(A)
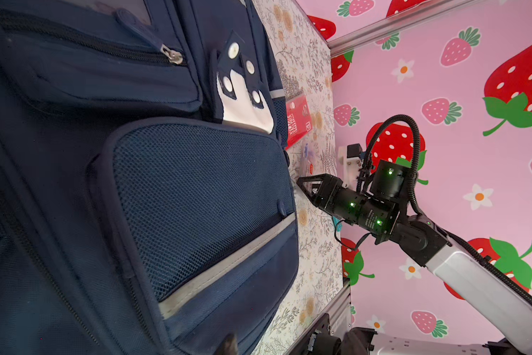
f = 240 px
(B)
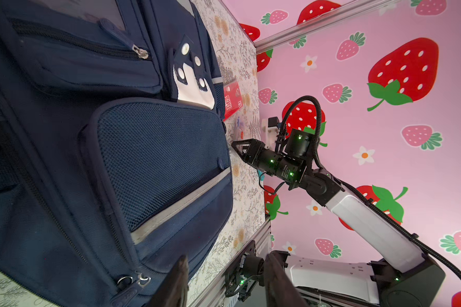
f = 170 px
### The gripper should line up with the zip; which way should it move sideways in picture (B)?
left

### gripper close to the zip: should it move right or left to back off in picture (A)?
right

